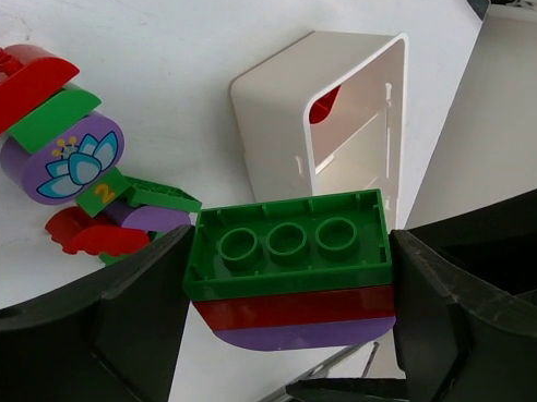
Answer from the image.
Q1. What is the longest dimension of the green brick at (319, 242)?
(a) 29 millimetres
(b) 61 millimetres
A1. b

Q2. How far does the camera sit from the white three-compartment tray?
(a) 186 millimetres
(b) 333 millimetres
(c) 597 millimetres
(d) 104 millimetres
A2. b

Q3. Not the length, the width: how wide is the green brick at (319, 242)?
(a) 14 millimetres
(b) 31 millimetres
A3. b

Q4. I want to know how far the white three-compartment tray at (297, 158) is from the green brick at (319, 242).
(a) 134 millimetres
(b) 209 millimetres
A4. b

